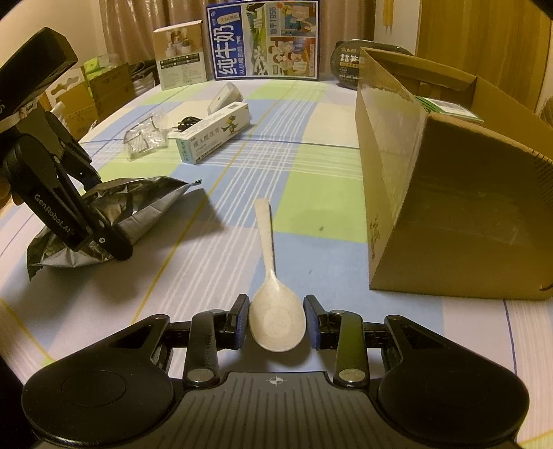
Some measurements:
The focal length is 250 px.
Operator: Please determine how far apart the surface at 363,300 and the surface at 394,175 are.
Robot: 87 mm.
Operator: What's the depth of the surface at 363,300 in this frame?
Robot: 169 mm.
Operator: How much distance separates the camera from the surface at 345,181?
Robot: 265 mm.
